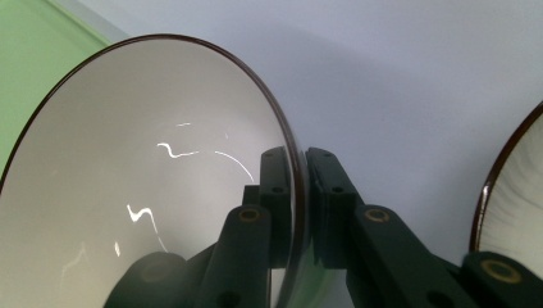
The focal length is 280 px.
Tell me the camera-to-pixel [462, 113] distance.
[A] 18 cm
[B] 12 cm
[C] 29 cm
[B] 12 cm

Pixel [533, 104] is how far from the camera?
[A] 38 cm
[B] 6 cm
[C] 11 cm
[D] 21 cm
[C] 11 cm

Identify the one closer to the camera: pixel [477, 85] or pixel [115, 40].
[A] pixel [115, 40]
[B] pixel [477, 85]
[B] pixel [477, 85]

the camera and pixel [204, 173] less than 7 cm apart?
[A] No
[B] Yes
[A] No

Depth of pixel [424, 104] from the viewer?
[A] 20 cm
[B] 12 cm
[B] 12 cm

